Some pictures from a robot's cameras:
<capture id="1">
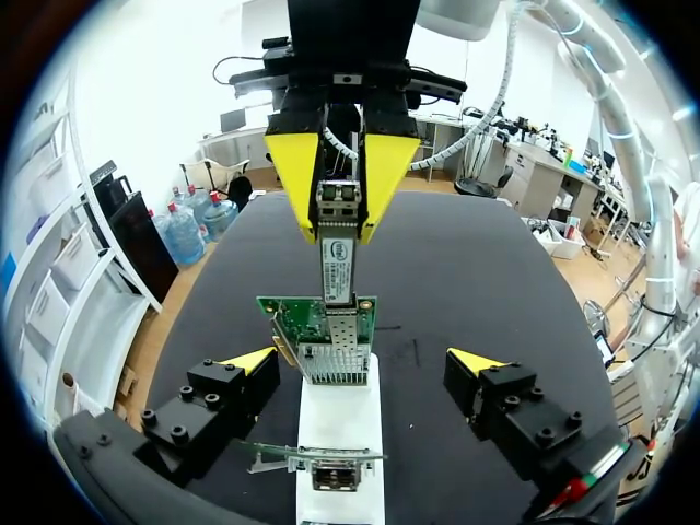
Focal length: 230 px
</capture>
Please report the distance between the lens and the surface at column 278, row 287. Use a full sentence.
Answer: The surface at column 278, row 287 sits 0.318 meters from the camera.
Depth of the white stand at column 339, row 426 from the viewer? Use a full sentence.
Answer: The depth of the white stand at column 339, row 426 is 0.182 meters.
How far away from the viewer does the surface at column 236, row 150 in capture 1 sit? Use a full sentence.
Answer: The surface at column 236, row 150 in capture 1 sits 2.540 meters from the camera.
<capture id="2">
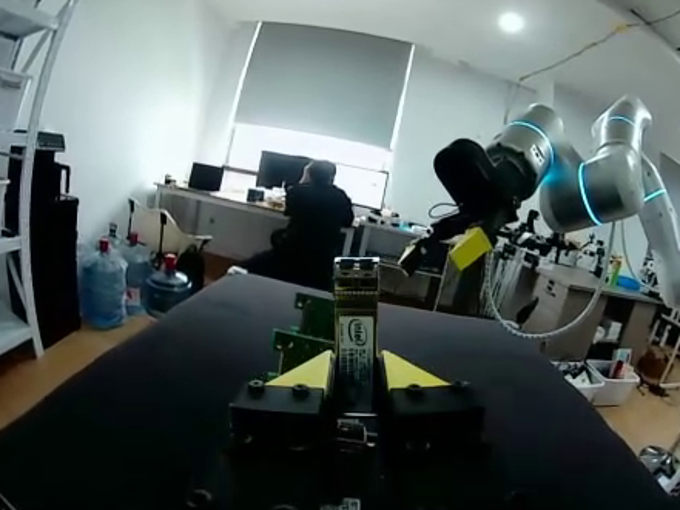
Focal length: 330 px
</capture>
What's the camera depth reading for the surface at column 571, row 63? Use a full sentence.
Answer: The distance from the camera to the surface at column 571, row 63 is 1.890 meters.
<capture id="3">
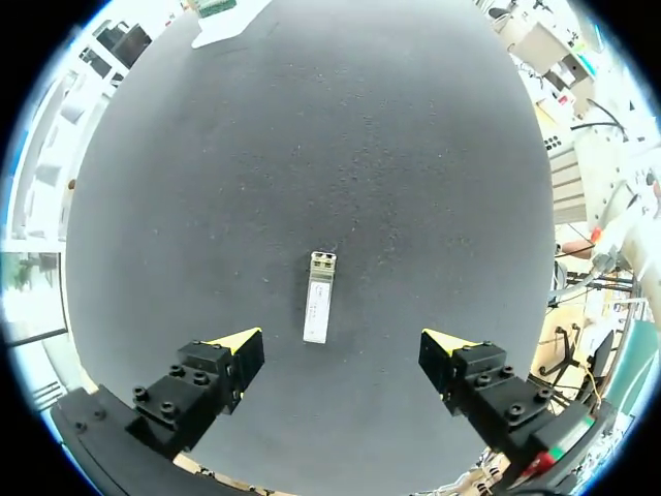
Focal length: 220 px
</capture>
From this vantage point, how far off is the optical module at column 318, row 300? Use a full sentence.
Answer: Along the camera's viewing axis, the optical module at column 318, row 300 is 0.125 meters out.
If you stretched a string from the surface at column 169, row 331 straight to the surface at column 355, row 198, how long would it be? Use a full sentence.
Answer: The vector from the surface at column 169, row 331 to the surface at column 355, row 198 has a length of 0.176 meters.
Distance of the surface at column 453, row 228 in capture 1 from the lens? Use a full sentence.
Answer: The distance from the camera to the surface at column 453, row 228 in capture 1 is 0.430 meters.
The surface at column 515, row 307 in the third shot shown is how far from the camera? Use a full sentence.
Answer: The z-distance from the camera to the surface at column 515, row 307 in the third shot shown is 0.134 meters.
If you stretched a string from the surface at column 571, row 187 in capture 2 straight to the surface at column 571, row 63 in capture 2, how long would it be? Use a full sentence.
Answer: The surface at column 571, row 63 in capture 2 lies at a distance from the surface at column 571, row 187 in capture 2 of about 2.704 meters.
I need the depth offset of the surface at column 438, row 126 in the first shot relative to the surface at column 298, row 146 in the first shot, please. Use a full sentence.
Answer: Depth-wise, the surface at column 438, row 126 in the first shot exceeds the surface at column 298, row 146 in the first shot by 2.013 meters.
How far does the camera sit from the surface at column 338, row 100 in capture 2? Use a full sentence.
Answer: The scene depth at the surface at column 338, row 100 in capture 2 is 2.862 meters.
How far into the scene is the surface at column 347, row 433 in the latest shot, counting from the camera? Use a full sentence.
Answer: The camera sees the surface at column 347, row 433 in the latest shot at a depth of 0.126 meters.
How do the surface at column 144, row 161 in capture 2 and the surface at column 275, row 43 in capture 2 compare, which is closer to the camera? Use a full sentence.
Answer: From the camera's viewpoint, the closer of the surface at column 144, row 161 in capture 2 and the surface at column 275, row 43 in capture 2 is the surface at column 144, row 161 in capture 2.
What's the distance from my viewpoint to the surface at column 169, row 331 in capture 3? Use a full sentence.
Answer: In camera coordinates, the surface at column 169, row 331 in capture 3 has a depth of 0.126 meters.
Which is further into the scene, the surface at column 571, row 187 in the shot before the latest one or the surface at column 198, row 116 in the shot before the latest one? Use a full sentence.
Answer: Measured from the camera, the farther of the surface at column 571, row 187 in the shot before the latest one and the surface at column 198, row 116 in the shot before the latest one is the surface at column 198, row 116 in the shot before the latest one.
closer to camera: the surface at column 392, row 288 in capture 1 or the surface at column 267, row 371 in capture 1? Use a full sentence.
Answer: Between the surface at column 267, row 371 in capture 1 and the surface at column 392, row 288 in capture 1, the nearer to the camera turns out to be the surface at column 267, row 371 in capture 1.
